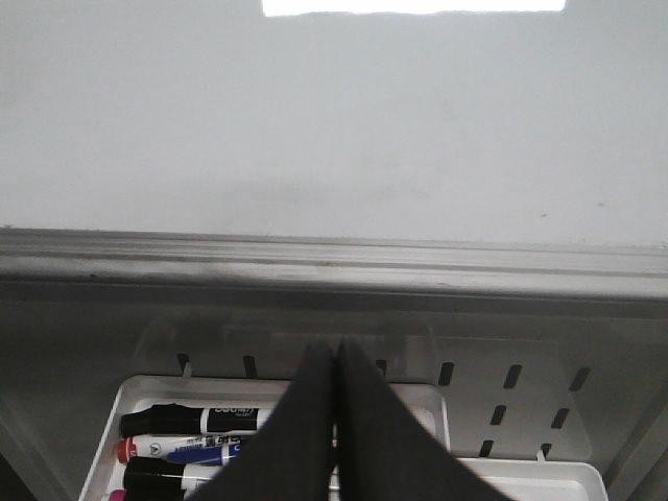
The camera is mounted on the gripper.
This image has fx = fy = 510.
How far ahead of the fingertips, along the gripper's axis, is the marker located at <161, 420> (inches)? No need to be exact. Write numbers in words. six inches
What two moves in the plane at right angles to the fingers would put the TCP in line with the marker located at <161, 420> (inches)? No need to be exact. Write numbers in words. left: four inches / down: five inches
